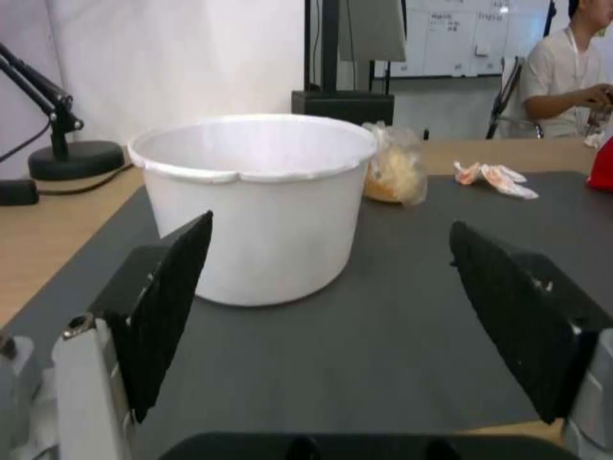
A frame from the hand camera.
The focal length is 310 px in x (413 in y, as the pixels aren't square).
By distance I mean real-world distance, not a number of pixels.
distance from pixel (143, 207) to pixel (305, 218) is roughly 279 mm
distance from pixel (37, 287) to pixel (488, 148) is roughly 839 mm
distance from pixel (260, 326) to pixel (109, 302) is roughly 160 mm
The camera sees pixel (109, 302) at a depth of 79 mm.
